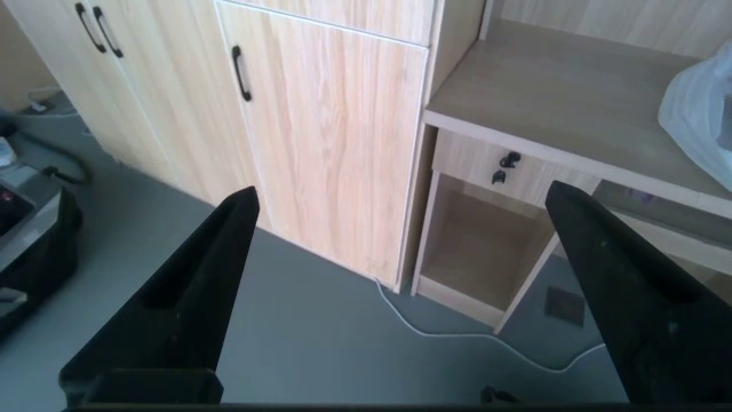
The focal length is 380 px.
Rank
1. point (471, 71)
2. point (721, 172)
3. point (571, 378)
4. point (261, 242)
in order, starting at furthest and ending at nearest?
1. point (261, 242)
2. point (571, 378)
3. point (471, 71)
4. point (721, 172)

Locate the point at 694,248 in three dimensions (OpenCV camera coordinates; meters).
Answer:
(0.526, 0.054, 0.585)

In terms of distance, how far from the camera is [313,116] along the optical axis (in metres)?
0.744

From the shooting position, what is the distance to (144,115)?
1.026 metres

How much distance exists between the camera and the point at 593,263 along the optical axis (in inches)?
4.09

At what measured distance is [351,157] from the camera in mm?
777

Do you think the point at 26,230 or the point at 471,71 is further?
the point at 26,230

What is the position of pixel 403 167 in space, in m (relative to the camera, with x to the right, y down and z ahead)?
(0.080, -0.091, 0.736)

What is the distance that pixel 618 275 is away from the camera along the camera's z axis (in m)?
0.093

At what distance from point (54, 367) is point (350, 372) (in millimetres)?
754

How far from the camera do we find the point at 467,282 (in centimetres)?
100.4

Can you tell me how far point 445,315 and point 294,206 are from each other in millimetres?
518

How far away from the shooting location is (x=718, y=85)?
1.758 ft

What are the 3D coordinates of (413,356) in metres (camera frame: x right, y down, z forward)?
(0.135, 0.376, 0.986)

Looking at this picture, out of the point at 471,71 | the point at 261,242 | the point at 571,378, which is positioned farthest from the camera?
the point at 261,242

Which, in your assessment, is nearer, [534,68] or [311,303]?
[534,68]

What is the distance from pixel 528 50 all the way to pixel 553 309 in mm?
706

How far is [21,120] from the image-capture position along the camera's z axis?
5.001ft

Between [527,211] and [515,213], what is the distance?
0.039 metres

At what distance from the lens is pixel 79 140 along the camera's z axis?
1.458 m

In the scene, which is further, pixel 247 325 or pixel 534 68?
pixel 247 325

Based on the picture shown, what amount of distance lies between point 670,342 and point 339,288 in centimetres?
105.4

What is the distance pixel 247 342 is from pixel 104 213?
692mm
